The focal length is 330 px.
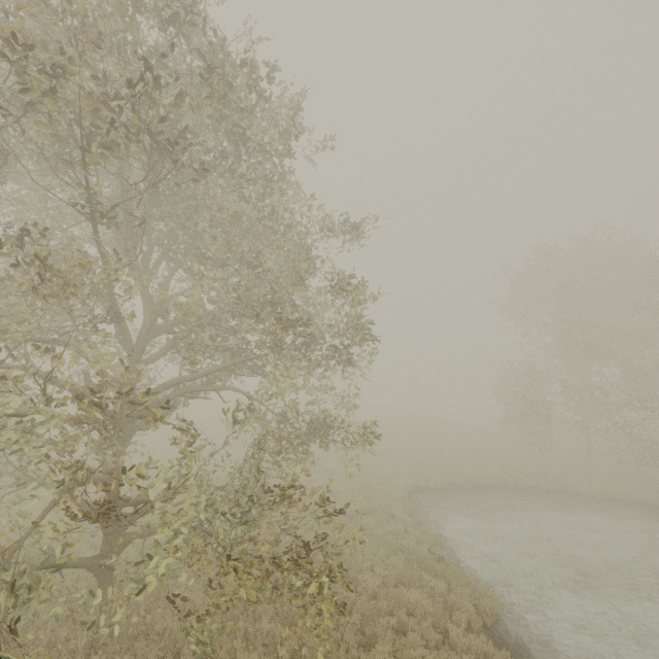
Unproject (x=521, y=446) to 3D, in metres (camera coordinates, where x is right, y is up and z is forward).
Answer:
(16.57, -10.09, 28.44)

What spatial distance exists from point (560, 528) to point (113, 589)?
1759 cm

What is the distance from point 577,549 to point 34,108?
2018 centimetres

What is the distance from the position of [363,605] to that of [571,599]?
7.09 meters

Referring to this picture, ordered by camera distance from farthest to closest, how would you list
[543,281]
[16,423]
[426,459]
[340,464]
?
1. [543,281]
2. [426,459]
3. [340,464]
4. [16,423]

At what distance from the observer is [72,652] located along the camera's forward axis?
7.07 m

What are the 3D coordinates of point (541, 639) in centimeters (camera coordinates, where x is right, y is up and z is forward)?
(550, -807, 857)

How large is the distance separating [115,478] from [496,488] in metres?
20.7

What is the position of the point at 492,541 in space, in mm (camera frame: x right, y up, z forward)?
(6683, -8665, 13492)

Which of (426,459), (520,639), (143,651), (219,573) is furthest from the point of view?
(426,459)

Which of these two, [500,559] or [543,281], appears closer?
[500,559]

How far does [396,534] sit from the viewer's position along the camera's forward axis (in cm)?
1323

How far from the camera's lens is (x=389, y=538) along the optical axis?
11852mm

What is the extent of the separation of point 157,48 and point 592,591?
18.4 metres

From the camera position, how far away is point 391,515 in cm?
1452

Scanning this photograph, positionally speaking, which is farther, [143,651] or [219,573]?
[143,651]

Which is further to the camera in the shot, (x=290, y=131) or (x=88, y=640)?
(x=88, y=640)

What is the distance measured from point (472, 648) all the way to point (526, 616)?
309 cm

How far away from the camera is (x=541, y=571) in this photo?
11648mm

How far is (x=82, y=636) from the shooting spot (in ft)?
23.0

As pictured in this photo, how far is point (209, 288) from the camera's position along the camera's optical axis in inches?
298

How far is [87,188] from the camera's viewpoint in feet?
15.7

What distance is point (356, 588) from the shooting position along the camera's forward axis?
9.92 metres
